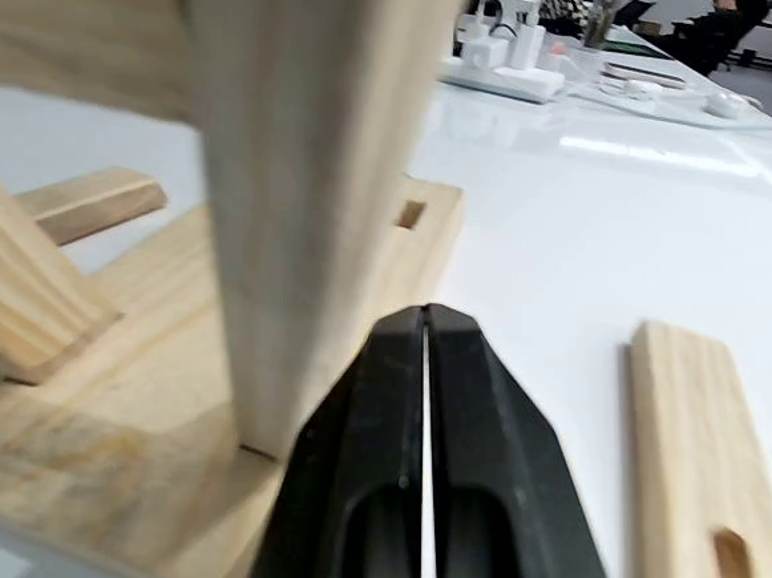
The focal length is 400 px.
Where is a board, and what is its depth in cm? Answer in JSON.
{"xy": [714, 542], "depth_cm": 11.3}
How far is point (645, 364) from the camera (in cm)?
17.0
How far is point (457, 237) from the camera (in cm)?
26.6
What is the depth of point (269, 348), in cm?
8.3
